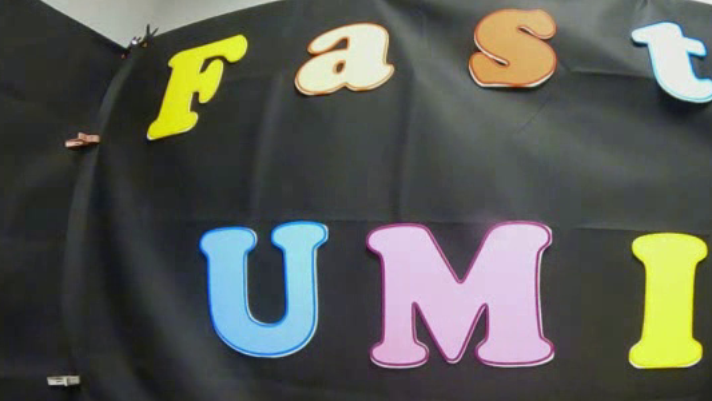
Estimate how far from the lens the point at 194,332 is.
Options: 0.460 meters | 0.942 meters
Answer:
0.942 meters
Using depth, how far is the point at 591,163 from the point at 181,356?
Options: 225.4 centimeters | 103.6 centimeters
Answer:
103.6 centimeters
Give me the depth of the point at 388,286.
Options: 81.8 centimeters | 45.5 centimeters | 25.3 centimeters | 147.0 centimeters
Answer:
81.8 centimeters
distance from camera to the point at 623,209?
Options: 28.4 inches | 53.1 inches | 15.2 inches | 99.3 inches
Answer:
28.4 inches
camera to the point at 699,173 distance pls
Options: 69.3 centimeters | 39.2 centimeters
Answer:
69.3 centimeters
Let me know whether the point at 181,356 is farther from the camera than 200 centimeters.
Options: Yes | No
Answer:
No
